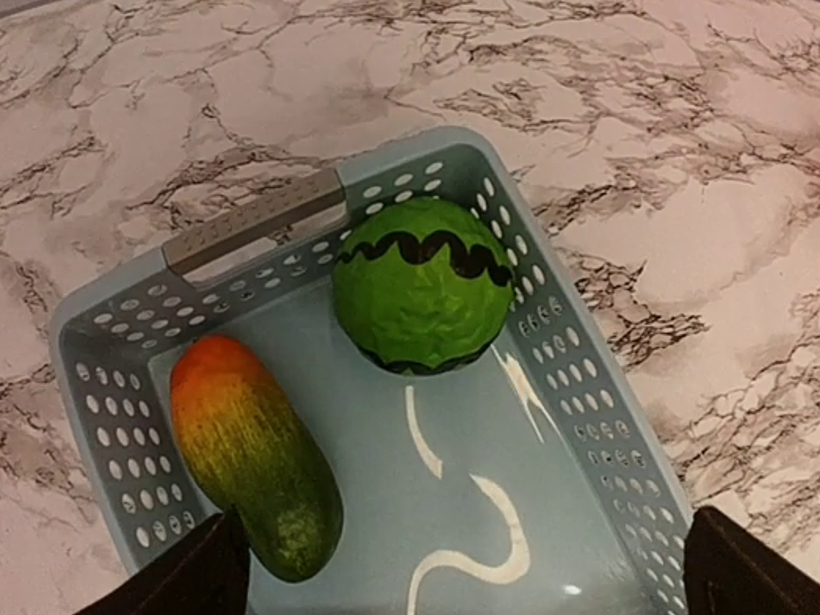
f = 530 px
left/right shift for the basket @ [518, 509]: 1.1 inches to the right
forward distance from fingertips along the gripper's pointing direction to the basket: 4.7 inches
